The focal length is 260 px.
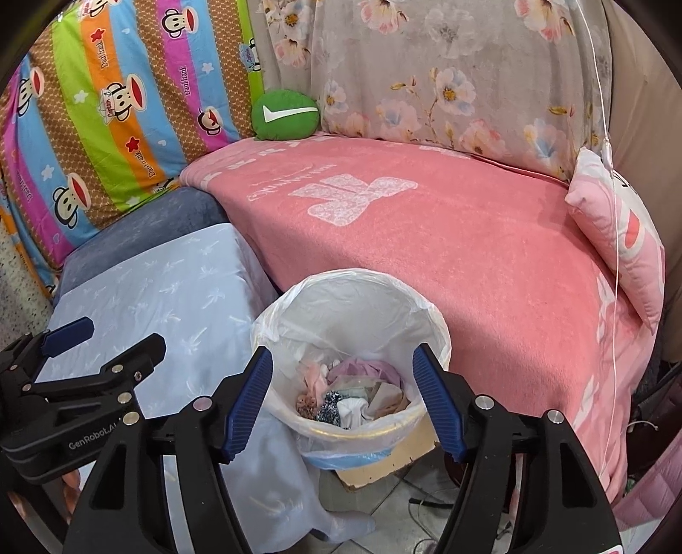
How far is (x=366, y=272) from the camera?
398 millimetres

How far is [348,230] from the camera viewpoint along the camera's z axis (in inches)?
18.10

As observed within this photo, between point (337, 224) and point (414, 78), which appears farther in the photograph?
point (414, 78)

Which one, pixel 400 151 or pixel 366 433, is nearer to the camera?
pixel 366 433

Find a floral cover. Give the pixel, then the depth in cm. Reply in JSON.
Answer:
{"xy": [448, 77], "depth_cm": 61.9}

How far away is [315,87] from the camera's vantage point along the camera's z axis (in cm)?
102.9

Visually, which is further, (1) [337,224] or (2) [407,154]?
(2) [407,154]

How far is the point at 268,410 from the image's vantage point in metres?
0.256

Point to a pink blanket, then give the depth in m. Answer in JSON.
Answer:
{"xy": [426, 222], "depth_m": 0.468}

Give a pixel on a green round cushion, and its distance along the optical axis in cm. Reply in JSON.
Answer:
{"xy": [284, 114], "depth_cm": 109.0}

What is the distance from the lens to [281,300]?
368 mm

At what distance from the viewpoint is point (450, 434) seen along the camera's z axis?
7.2 centimetres

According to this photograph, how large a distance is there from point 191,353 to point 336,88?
116.9cm

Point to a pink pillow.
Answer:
(627, 230)

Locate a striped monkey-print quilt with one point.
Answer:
[107,107]

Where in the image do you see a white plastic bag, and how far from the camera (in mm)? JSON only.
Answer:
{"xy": [354, 307], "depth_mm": 441}

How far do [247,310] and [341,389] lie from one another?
212mm

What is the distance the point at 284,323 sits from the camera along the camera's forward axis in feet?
1.224

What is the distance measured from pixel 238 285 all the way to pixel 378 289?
24.0cm

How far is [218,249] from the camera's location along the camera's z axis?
0.534 metres

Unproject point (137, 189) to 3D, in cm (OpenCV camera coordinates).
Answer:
(-90.3, -42.7, 84.6)

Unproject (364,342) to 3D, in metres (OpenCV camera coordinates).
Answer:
(0.040, 0.105, 0.489)

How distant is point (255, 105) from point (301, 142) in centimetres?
39.8
